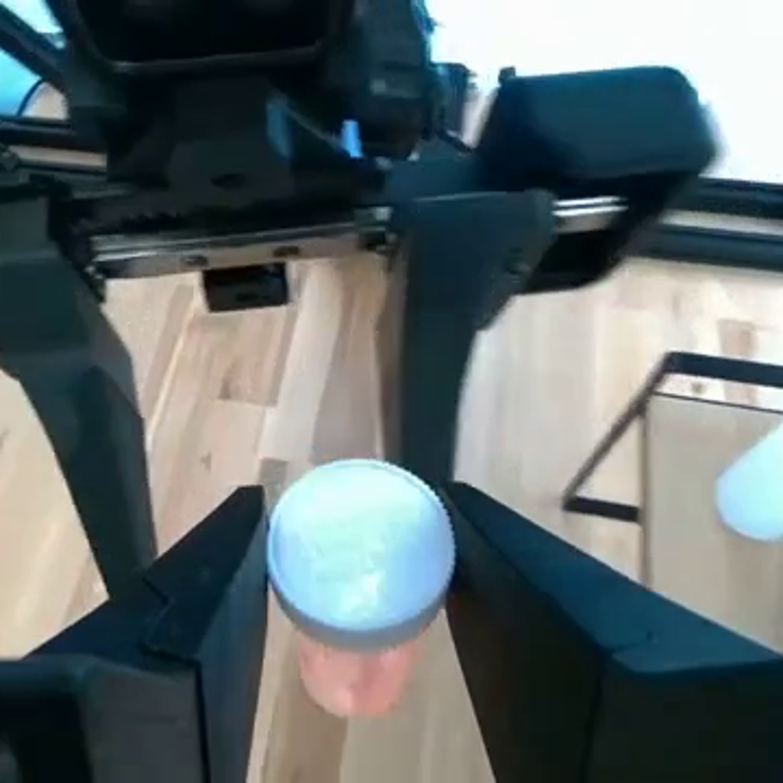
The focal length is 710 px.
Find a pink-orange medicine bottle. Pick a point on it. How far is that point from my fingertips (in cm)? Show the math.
Where the fingertips would meet: pixel (362, 512), depth ≈ 10.9 cm
Pink-orange medicine bottle: pixel (359, 540), depth ≈ 9.6 cm
Forward = object depth - fingertip depth = 9.6 - 10.9 = -1.3 cm
Right of the fingertips ≈ -0.2 cm
Down from the fingertips ≈ 0.2 cm
Distance = √(forward² + right² + down²) = √((-1.3)² + (-0.2)² + 0.2²) = 1.3 cm
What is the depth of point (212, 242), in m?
0.143
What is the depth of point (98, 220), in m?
0.135
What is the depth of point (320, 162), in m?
0.137
